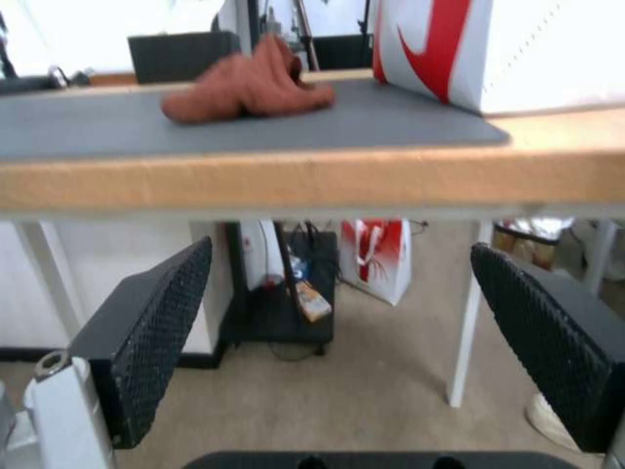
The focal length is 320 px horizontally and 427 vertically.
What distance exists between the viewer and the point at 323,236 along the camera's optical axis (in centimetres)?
173.1

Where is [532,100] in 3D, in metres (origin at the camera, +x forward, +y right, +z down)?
(0.252, 0.175, -0.082)

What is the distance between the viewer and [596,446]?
0.08 metres

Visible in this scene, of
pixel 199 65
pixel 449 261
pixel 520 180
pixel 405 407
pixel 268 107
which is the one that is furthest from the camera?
pixel 449 261

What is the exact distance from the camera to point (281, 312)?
1269mm

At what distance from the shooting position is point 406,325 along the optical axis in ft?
4.29

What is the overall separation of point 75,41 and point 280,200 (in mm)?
954

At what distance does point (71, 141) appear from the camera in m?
0.24

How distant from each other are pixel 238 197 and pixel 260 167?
0.82 inches

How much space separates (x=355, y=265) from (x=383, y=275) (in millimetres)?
146

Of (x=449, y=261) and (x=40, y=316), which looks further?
(x=449, y=261)

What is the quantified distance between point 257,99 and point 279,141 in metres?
0.07

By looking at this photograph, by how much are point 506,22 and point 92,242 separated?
1.22m

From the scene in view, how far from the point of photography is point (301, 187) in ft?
0.62

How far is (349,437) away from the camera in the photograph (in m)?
0.95

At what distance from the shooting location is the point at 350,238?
1486mm

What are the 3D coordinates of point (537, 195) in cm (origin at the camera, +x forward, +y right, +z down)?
(17.9, 12.6, -1.8)

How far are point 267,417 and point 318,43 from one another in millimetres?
2353

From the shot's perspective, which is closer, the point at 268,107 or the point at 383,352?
the point at 268,107

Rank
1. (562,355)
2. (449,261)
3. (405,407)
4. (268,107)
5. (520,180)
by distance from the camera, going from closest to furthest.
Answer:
1. (562,355)
2. (520,180)
3. (268,107)
4. (405,407)
5. (449,261)

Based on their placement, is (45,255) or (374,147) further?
(45,255)

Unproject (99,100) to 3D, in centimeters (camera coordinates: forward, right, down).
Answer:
(50.3, -34.4, -16.4)

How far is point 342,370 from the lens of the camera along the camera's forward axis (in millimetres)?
1145
